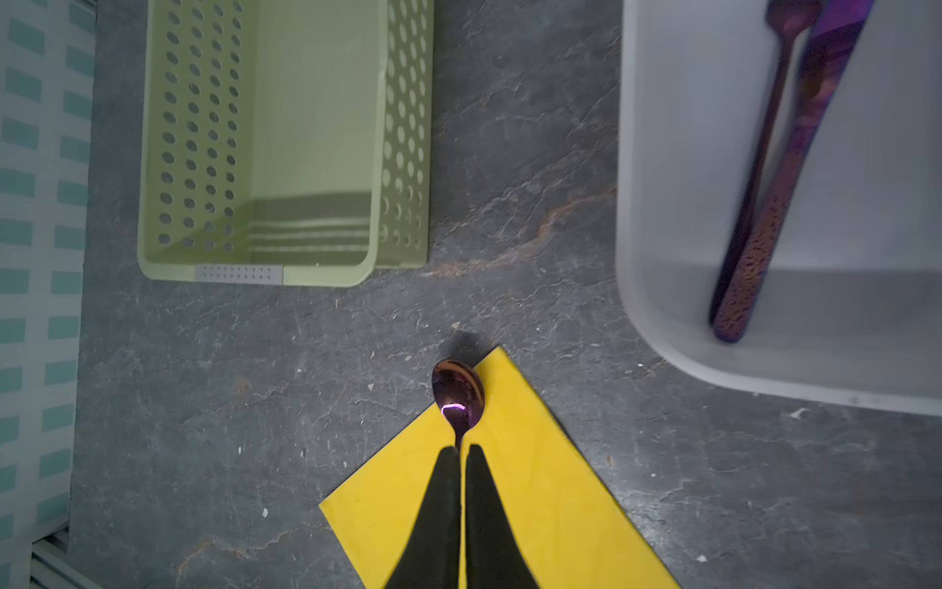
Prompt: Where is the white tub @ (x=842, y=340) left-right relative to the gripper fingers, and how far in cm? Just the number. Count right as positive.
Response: +19.9

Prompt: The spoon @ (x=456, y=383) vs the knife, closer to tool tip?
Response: spoon

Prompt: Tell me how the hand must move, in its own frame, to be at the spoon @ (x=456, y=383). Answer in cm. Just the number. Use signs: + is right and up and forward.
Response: -0.2, -7.1, +11.0

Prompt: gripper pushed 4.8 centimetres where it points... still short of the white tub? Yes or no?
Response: Yes.

